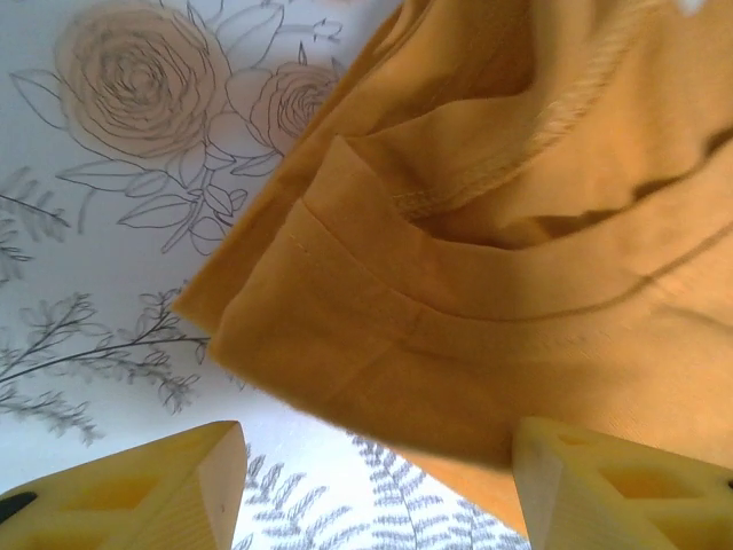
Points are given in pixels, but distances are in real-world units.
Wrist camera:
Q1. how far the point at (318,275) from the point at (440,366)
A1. roughly 1.4 inches

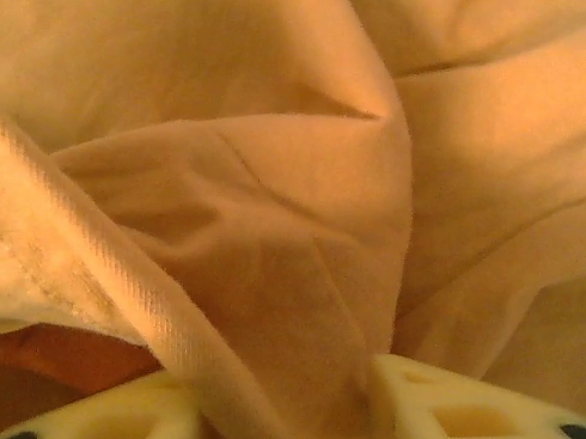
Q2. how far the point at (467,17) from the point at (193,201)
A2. roughly 4.5 inches

